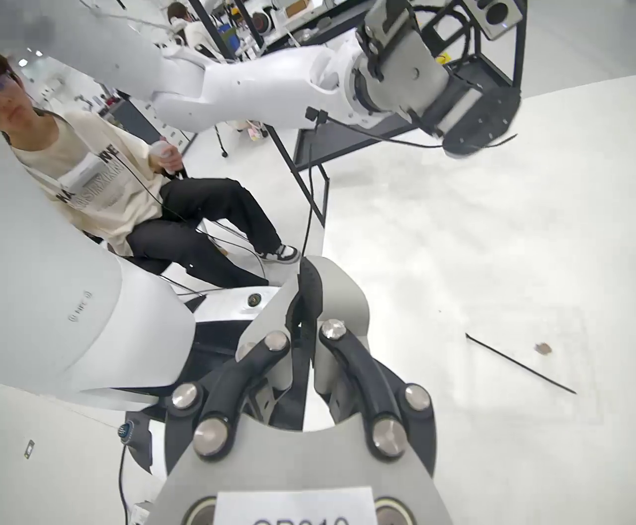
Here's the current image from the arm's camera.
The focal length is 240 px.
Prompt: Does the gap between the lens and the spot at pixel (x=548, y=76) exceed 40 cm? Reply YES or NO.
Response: YES

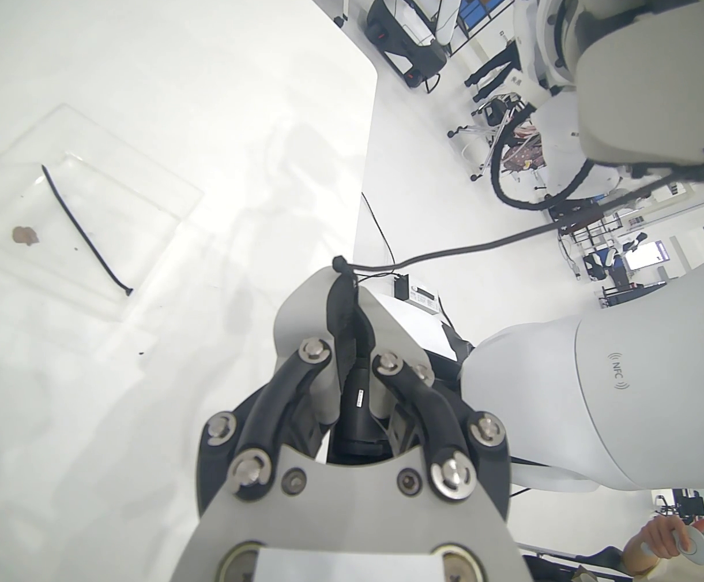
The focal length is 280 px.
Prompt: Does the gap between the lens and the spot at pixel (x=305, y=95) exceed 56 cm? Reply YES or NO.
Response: NO

